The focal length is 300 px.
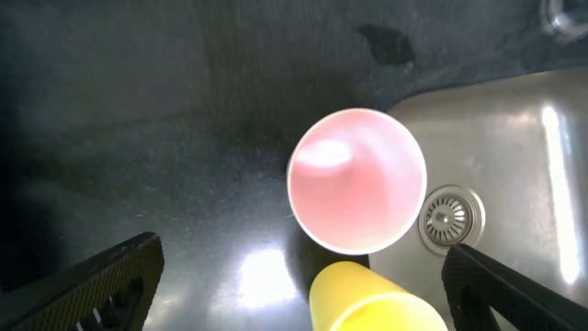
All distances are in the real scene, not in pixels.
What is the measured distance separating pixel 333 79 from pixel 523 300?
0.664 feet

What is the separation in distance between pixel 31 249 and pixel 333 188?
0.221 metres

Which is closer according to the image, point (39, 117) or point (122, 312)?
point (122, 312)

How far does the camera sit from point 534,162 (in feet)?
1.604

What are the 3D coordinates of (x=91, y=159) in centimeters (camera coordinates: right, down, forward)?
(-14.2, -0.5, 21.4)

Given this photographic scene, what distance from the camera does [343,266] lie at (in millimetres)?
228

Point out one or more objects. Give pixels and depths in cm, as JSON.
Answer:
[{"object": "pink cup", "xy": [356, 179], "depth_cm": 21.4}, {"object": "yellow cup", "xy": [373, 299], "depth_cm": 15.7}]

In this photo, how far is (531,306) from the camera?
63mm

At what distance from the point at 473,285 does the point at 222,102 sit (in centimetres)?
19.6

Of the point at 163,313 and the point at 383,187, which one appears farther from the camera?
the point at 163,313

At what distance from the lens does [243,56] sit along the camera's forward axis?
0.230 meters

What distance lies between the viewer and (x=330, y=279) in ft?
0.694

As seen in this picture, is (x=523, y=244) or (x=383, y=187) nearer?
(x=383, y=187)

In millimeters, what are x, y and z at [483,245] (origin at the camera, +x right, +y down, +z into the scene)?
(326, 131, 490)

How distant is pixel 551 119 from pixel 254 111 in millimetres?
508

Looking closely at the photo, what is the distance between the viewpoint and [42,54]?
0.683 feet

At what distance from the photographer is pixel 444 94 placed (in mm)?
273

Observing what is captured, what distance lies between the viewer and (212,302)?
0.229 meters
